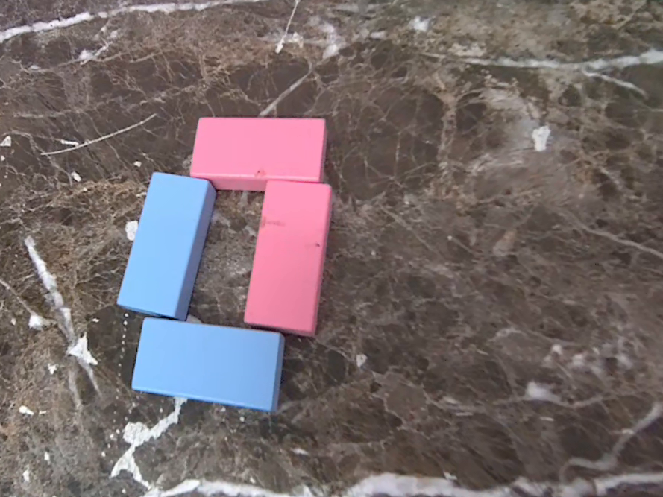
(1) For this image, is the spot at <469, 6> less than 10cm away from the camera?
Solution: No.
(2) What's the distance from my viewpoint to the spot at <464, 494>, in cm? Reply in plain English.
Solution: That's 20cm.
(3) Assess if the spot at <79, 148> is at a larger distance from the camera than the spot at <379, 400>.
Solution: Yes.
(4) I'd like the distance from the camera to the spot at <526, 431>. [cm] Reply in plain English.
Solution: About 20cm from the camera.
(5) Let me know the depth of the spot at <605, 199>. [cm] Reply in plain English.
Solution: Estimated at 23cm.
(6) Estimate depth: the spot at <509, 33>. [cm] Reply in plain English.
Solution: Roughly 25cm from the viewpoint.
